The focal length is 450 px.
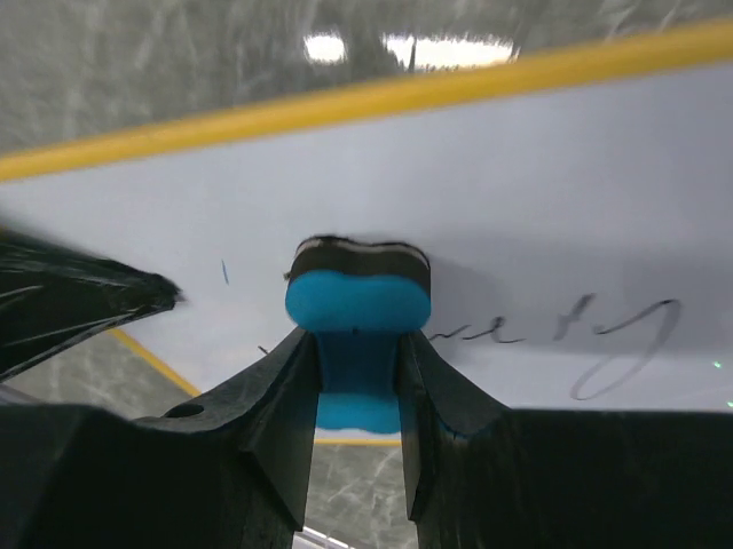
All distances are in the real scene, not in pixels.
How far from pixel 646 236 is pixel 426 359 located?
0.063 m

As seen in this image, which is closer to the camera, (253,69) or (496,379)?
(496,379)

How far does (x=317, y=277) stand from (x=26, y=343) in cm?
11.4

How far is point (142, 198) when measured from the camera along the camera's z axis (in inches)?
4.50

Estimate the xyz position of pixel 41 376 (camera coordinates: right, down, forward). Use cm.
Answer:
(-37.4, 11.7, 49.8)

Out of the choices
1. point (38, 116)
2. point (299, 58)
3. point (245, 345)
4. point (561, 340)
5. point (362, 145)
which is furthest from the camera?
point (38, 116)

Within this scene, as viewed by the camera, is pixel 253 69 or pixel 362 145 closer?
pixel 362 145

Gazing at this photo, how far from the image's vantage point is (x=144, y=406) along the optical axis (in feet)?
1.448

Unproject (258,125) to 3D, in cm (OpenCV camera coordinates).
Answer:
(-2.5, -3.1, 9.4)

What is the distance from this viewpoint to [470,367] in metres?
0.175

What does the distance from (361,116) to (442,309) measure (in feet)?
0.240

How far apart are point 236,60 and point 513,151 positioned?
236 millimetres

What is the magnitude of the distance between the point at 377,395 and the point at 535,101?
9.4 centimetres

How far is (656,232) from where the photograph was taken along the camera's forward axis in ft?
0.358

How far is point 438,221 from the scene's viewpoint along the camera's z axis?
114mm

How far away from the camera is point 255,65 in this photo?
269 millimetres

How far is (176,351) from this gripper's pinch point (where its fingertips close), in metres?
0.089

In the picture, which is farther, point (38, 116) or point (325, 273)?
point (38, 116)

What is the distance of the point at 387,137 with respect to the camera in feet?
0.315

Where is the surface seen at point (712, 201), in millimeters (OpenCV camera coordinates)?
(77, -16, 101)

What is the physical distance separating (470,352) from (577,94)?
4.09 inches

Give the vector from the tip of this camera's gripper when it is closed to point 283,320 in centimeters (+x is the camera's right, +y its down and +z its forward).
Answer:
(-2.7, -0.1, 1.1)

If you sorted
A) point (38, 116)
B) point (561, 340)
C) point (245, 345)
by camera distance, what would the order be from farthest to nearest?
point (38, 116)
point (245, 345)
point (561, 340)

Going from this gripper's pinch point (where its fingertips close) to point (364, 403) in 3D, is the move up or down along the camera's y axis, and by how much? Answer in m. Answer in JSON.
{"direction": "down", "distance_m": 0.023}

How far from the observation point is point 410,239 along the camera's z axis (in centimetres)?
12.2

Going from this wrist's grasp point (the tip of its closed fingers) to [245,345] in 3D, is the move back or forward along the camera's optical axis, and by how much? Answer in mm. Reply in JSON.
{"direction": "forward", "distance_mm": 28}

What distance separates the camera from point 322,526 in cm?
40.1
